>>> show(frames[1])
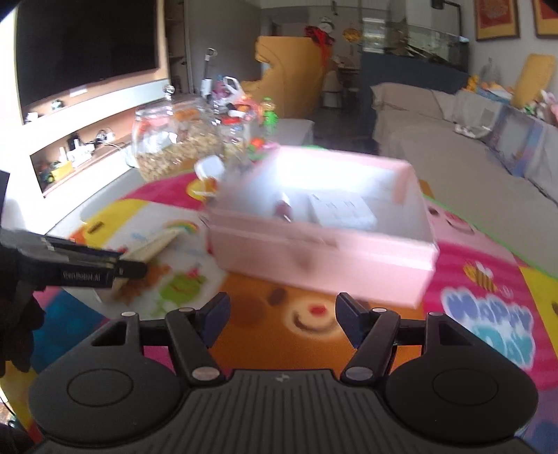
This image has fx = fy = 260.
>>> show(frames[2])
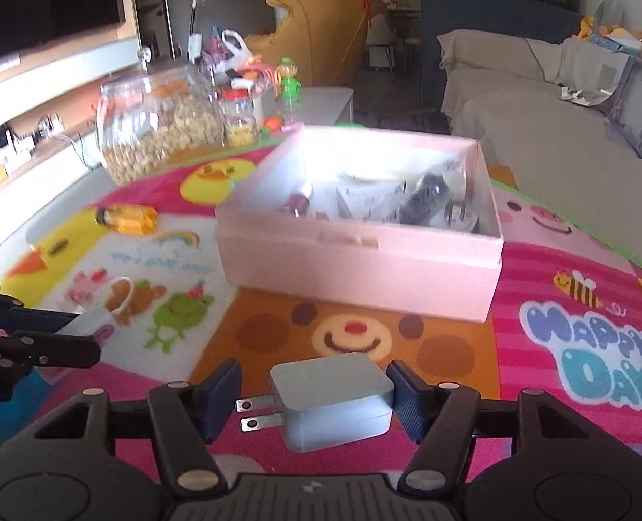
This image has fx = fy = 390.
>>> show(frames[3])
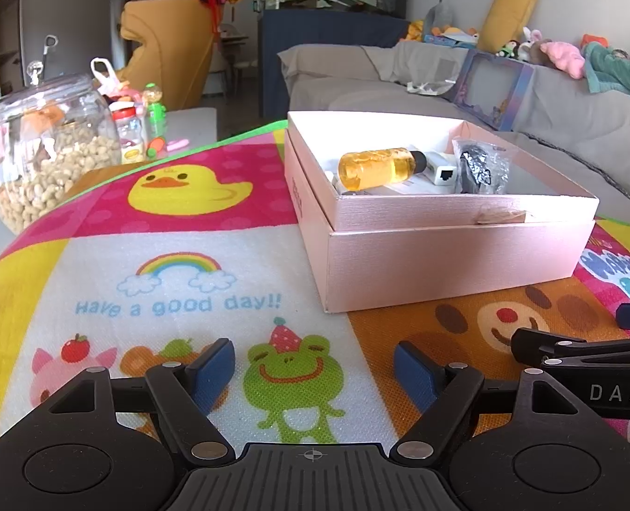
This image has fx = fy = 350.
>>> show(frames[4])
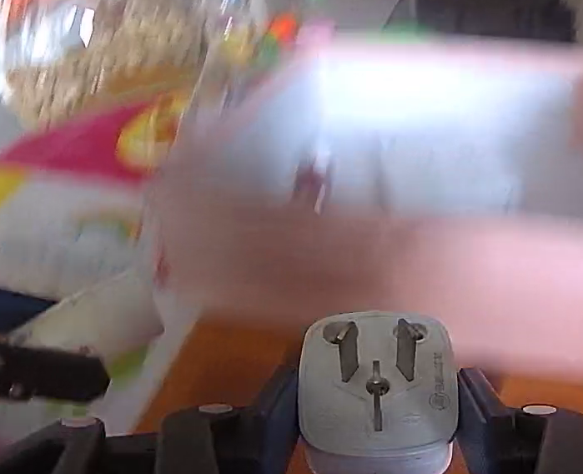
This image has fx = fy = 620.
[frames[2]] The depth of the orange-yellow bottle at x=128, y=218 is 37 cm.
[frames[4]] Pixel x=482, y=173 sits 32 cm from the camera.
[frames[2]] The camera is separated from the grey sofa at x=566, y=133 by 88 cm.
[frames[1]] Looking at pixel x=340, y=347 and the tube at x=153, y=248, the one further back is the tube at x=153, y=248.
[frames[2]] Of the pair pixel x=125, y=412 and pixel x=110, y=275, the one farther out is pixel x=110, y=275.
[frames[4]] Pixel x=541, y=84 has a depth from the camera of 36 cm.
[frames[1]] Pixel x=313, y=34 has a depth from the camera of 153 cm.
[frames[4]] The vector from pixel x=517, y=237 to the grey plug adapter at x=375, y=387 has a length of 12 cm.
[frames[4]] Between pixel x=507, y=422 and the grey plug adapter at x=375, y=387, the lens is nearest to pixel x=507, y=422.
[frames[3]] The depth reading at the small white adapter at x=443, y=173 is 28 cm.
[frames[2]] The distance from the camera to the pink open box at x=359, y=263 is 26 cm.
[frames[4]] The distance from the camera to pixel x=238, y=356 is 27 cm.
